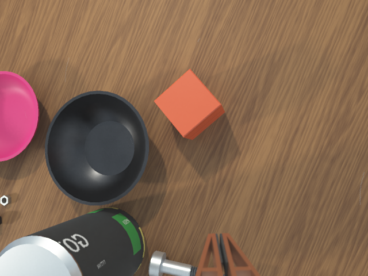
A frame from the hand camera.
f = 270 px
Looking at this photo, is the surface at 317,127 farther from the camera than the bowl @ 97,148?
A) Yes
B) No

B)

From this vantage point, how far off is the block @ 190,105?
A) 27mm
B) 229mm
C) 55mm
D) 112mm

B)

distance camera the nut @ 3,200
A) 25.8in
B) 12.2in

B)

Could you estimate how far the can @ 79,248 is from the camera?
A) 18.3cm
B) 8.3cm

A)

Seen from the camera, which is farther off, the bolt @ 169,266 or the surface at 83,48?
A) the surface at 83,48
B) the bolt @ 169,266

A)

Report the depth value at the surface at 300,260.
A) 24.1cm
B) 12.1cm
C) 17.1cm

A)

